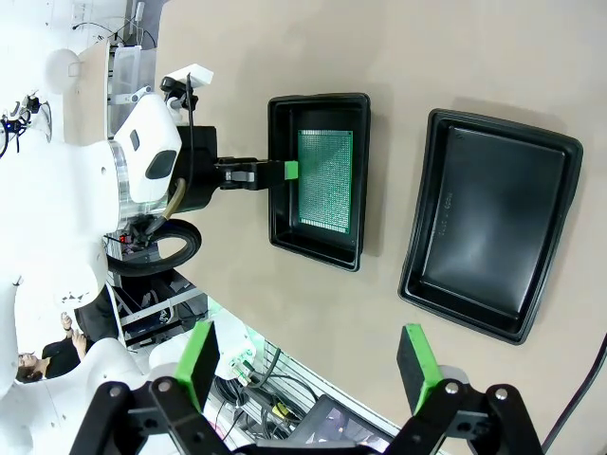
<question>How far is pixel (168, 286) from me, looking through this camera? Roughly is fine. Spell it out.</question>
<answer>Ninety-five inches.</answer>
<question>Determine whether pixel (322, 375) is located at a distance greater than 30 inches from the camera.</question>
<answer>No.</answer>
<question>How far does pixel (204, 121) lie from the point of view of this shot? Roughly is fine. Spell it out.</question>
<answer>Twenty-one inches.</answer>
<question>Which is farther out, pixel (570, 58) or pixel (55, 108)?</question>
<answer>Pixel (55, 108).</answer>
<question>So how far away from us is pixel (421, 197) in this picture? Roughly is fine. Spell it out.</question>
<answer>Twelve inches.</answer>
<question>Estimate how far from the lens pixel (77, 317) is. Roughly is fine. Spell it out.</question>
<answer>Sixty-four inches.</answer>
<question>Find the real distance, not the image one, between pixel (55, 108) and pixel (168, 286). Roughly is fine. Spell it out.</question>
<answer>Sixty-nine inches.</answer>
